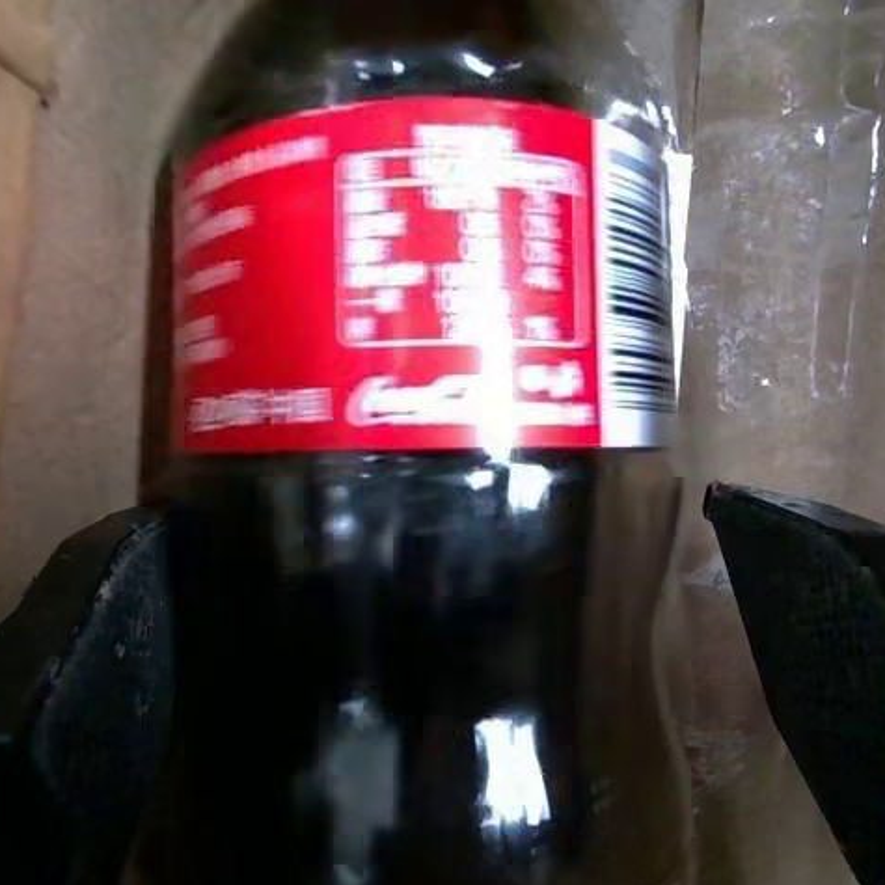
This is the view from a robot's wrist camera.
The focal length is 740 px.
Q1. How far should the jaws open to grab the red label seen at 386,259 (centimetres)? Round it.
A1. 3

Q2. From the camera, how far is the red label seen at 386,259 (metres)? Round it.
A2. 0.07

